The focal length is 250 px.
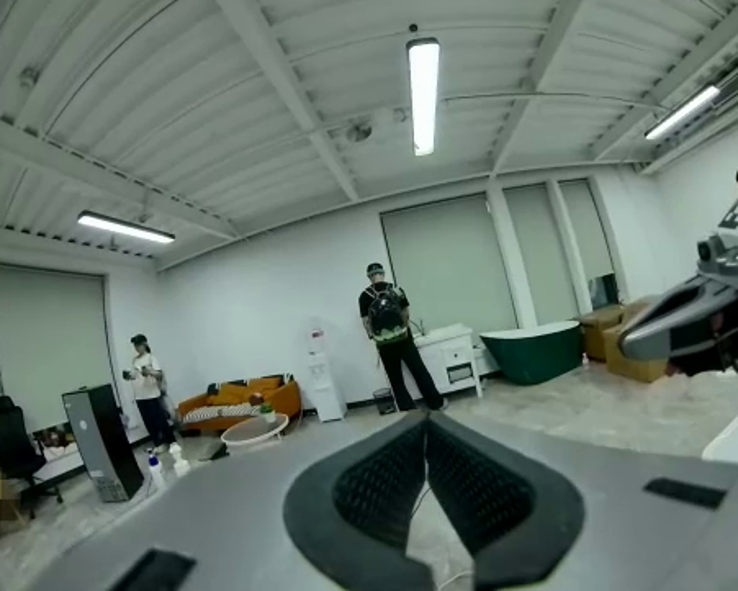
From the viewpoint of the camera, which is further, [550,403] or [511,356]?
[511,356]

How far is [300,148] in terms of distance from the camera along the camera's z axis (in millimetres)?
2329

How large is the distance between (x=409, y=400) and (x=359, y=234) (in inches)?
90.33

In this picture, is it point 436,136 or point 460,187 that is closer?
point 436,136

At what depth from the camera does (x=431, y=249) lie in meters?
3.437

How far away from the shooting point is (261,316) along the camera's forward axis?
3761 mm

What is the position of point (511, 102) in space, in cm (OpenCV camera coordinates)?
(135.3, -200.9, 184.5)

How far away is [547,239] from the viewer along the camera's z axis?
121.12 inches

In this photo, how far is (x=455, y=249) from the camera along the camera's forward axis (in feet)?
11.052

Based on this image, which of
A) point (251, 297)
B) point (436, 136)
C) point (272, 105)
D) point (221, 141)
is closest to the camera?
point (272, 105)

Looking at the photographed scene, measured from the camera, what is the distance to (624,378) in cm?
159.2

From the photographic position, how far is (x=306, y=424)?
3.203 meters

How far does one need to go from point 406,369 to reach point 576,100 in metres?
3.708

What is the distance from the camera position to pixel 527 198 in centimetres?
316.1

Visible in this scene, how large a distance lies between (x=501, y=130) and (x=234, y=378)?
204.38 inches

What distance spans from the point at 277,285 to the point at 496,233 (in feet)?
11.007

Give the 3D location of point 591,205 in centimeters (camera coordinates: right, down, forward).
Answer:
(362.7, -153.7, 292.2)

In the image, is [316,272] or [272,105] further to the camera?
[316,272]

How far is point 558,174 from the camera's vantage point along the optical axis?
115.84 inches

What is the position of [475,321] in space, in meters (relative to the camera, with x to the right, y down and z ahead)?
(1.496, 0.385, 3.277)

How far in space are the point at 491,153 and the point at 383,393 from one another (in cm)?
354.0

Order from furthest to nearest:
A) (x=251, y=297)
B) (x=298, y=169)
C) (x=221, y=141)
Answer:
(x=251, y=297), (x=298, y=169), (x=221, y=141)

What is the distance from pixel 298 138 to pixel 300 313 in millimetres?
2312
